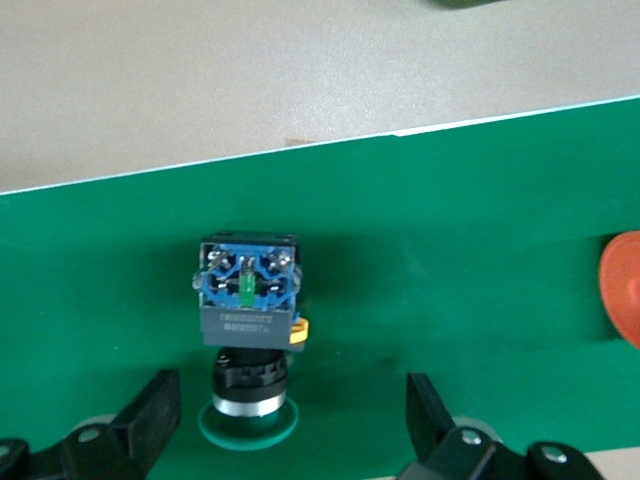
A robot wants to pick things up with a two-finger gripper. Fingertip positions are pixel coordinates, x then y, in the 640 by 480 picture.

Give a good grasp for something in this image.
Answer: [[186, 329], [334, 338]]

